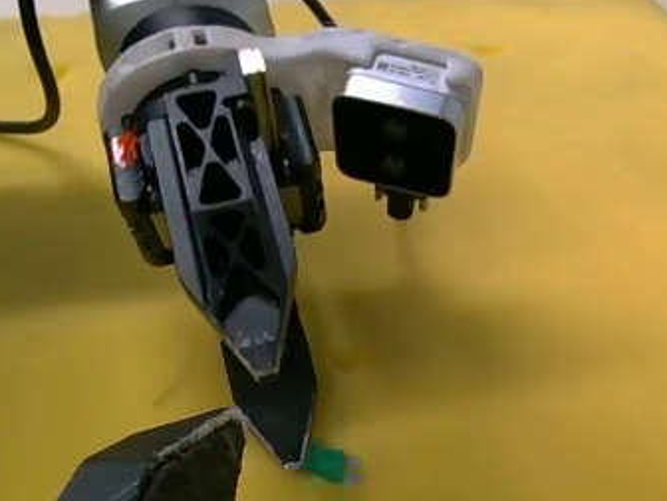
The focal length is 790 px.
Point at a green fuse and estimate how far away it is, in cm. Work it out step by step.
Location: (330, 464)
Opposite edges: (306, 456), (359, 473)
Size in the image = sqrt((359 - 306)^2 + (473 - 456)^2) = 56 px
True size ≈ 1.8 cm
Distance from the camera = focal length * true size / size in the image = 790 * 1.8 / 56 = 25.4 cm
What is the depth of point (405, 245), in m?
0.34
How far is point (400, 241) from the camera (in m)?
0.34
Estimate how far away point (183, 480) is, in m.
0.08
